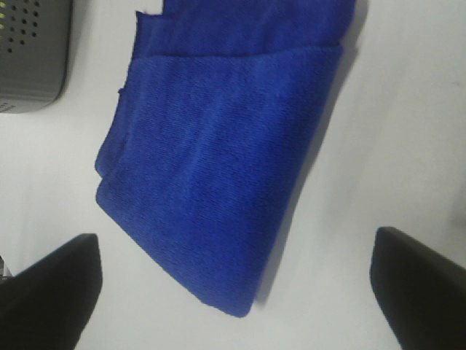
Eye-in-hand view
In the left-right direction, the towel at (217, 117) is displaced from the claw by 0.007 meters left.
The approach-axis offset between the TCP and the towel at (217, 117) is 0.096 meters.
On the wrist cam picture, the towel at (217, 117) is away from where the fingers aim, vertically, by 0.024 meters up.
